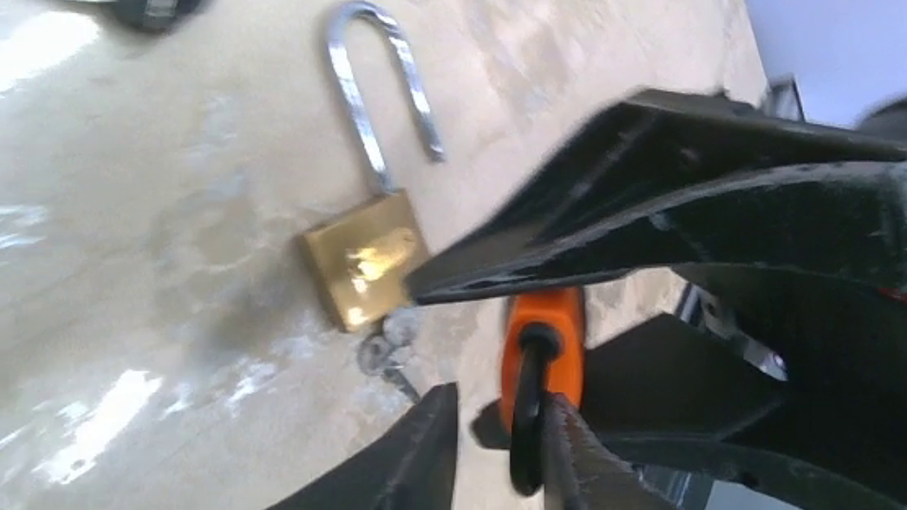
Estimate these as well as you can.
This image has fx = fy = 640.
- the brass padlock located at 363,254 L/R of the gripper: Left
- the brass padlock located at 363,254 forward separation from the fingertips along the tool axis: 0.11m
